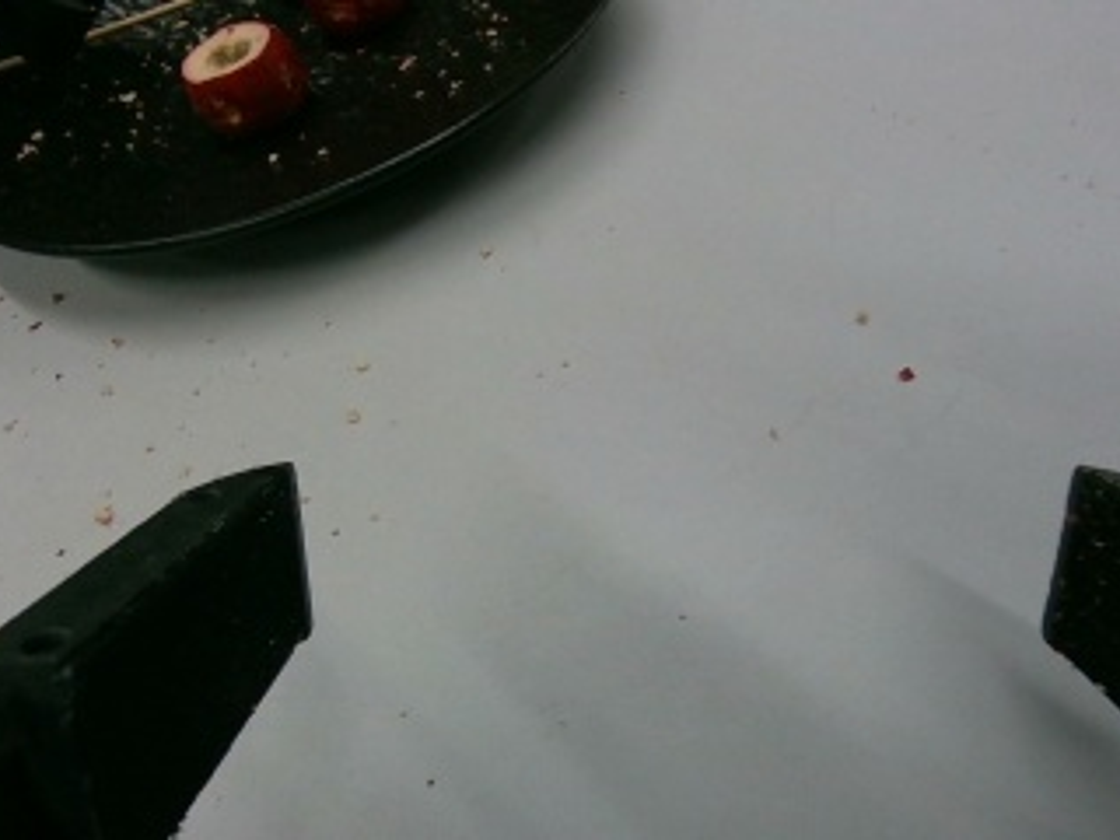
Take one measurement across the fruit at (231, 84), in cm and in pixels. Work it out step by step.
Physical size ≈ 2.9 cm
Edges: (194, 103), (295, 53)
Apparent size = √((295 − 194)² + (103 − 53)²) = 113 px
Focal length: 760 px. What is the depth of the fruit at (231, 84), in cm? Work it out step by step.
Depth = focal length × physical size / apparent size = 760 × 2.9 / 113 = 19.5 cm
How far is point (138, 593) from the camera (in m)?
0.061
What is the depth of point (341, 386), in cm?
16.2
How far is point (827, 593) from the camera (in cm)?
11.7
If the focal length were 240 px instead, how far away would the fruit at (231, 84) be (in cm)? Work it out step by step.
Depth = focal length × physical size / apparent size = 240 × 2.9 / 113 = 6.2 cm
